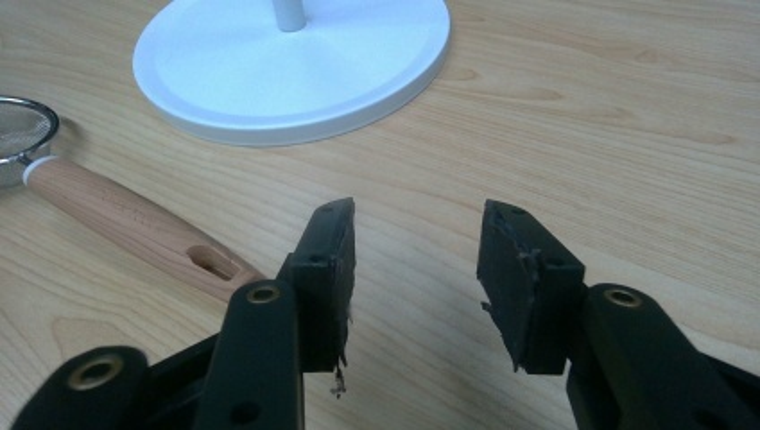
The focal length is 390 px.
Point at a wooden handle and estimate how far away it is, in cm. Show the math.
Location: (117, 212)
Edges: (130, 250), (156, 205)
Size in the image = √((156 − 130)² + (250 − 205)²) = 52 px
Real size ≈ 2.1 cm
Distance from the camera = focal length × real size ÷ size in the image = 390 × 2.1 ÷ 52 = 15.8 cm
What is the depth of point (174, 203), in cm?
19.3
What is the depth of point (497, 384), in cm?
13.7
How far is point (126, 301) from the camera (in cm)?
16.3
